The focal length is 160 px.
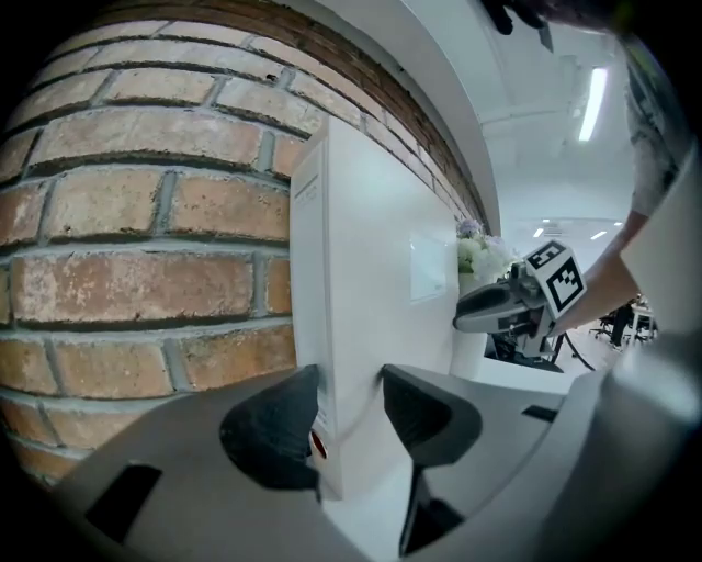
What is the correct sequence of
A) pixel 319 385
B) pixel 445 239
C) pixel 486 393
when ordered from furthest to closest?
pixel 445 239 > pixel 319 385 > pixel 486 393

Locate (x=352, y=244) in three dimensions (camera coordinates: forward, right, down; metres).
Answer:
(0.094, 0.000, -0.022)

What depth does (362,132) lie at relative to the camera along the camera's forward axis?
18.9cm

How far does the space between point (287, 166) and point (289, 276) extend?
10.3 cm

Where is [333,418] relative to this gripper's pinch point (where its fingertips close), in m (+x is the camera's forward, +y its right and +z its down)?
(-0.023, -0.019, 0.033)

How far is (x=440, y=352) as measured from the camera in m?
0.161

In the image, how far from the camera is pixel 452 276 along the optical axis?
0.577 ft

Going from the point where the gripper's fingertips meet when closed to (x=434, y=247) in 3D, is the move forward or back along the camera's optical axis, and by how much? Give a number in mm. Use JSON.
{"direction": "forward", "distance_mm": 35}

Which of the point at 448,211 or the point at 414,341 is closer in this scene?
the point at 414,341

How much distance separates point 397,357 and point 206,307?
145 millimetres

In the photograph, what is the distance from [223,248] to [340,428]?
15.0 cm

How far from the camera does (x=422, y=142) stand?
0.326 meters

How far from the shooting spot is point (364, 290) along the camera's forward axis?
3.88 inches

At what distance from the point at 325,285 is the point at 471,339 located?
0.343 m

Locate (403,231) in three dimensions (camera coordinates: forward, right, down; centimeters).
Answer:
(11.7, 3.8, -3.8)

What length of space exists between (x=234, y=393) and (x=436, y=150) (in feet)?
2.042

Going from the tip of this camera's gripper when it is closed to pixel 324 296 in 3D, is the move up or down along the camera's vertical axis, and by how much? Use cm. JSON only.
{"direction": "up", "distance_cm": 4.5}

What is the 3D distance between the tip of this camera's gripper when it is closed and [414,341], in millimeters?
47

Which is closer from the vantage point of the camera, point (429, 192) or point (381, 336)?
point (381, 336)

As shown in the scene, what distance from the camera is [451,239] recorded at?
17.6 cm

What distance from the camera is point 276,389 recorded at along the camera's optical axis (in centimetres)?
6.2

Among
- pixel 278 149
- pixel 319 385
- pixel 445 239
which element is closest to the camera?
pixel 319 385

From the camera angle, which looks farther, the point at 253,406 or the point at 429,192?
the point at 429,192

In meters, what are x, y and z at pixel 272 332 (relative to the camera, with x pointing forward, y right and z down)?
(0.130, -0.067, 0.042)

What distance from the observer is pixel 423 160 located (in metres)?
0.322

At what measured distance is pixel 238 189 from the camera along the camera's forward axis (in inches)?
4.15

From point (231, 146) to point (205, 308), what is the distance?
131 millimetres
